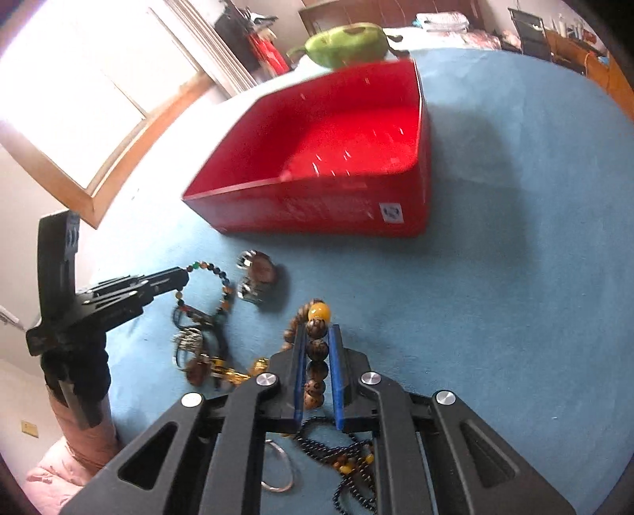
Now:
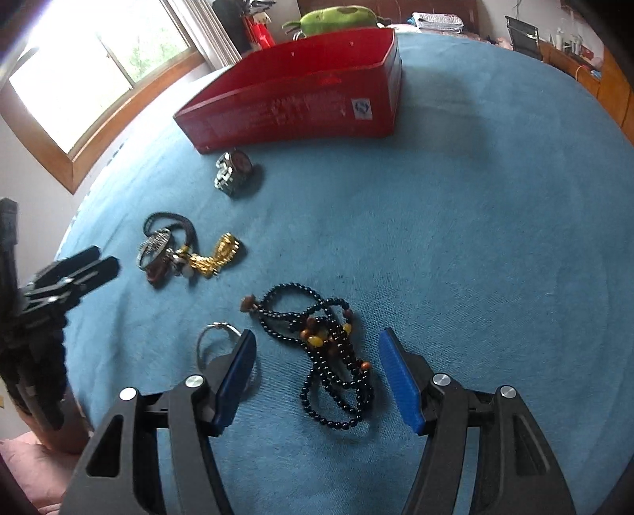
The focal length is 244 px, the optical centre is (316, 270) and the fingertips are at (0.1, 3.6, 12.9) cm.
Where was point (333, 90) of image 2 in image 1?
[358, 194]
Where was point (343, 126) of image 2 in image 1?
[370, 226]
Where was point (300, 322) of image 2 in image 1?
[332, 454]
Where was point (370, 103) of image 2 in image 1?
[401, 207]
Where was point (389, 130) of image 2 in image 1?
[422, 226]
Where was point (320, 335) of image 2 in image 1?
[349, 465]
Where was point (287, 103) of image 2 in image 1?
[307, 203]
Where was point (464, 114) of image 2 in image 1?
[503, 186]
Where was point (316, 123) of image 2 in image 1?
[340, 222]
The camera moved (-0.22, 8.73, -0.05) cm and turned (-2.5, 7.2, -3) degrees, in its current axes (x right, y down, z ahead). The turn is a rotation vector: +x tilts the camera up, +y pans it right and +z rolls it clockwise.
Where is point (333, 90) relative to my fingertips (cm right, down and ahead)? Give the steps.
In image 1: (358, 194)
Lens distortion: too large to triangulate
Estimated depth ≈ 15.7 cm
Right of the camera ≈ 1.3 cm
Down from the camera ≈ -14.4 cm
From the fingertips = (right, down, depth) - fingertips = (1.3, -14.4, 15.7) - (0.1, 3.6, 12.9) = (1.2, -18.0, 2.8) cm
Would the fingertips close on that exact spot? no
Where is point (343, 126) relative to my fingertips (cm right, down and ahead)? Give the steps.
In image 1: (370, 226)
Lens distortion: too large to triangulate
Estimated depth ≈ 18.8 cm
Right of the camera ≈ 2.4 cm
Down from the camera ≈ -12.7 cm
From the fingertips = (right, down, depth) - fingertips = (2.4, -12.7, 18.8) - (0.1, 3.6, 12.9) = (2.3, -16.3, 5.9) cm
Would the fingertips close on that exact spot? no
